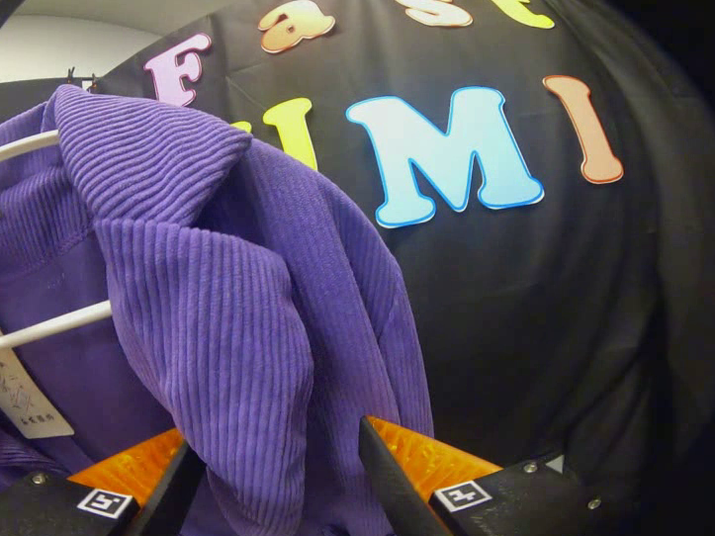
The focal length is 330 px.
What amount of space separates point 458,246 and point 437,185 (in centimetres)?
14.4

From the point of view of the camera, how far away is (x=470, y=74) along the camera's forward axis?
55.0 centimetres

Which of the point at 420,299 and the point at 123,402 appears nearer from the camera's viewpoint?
the point at 123,402

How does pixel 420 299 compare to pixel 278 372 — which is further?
pixel 420 299

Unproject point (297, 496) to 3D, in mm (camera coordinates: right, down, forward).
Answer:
(-16, 100, 90)

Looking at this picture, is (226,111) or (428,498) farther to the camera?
(226,111)

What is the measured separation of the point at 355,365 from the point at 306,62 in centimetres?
83.1

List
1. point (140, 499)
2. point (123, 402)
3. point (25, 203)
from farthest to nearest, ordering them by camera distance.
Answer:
point (123, 402) → point (25, 203) → point (140, 499)

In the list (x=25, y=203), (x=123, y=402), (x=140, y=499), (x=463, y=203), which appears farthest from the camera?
(x=463, y=203)

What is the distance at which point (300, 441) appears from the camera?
0.10m

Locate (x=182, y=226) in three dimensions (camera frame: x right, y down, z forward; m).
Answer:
(-0.049, -0.014, 0.080)

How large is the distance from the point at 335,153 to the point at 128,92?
0.89 m

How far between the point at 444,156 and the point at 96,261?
2.053ft

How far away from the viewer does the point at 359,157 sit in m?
0.65

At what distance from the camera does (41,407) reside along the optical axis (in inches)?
3.54

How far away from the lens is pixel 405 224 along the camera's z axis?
63.8 centimetres

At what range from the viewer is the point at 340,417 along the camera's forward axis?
130mm

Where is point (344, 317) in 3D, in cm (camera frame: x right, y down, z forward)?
(-0.5, 2.3, 12.7)

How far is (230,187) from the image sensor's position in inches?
4.34

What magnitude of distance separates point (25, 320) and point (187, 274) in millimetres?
115

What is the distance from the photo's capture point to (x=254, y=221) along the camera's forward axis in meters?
0.12

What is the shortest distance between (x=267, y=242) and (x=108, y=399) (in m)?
0.13

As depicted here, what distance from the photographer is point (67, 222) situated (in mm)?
96
